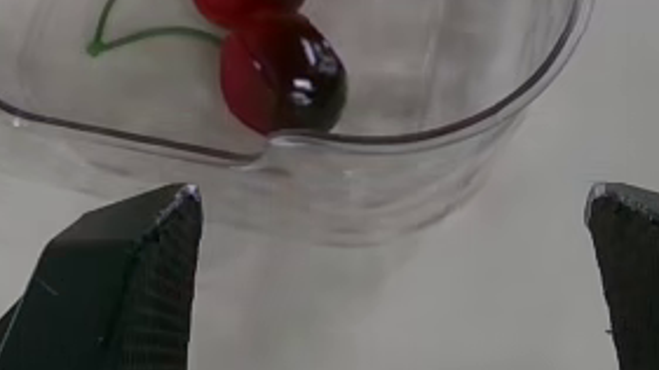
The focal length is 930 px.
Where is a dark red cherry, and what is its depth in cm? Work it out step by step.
Position in the image: (280, 69)
Endpoints: (221, 73), (345, 73)
Size in pixels = 345 − 221 = 124 px
Actual size ≈ 2.9 cm
Depth = focal length × actual size / size in pixels = 930 × 2.9 / 124 = 21.8 cm
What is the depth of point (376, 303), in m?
0.210
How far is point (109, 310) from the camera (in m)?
0.069
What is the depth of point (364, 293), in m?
0.211
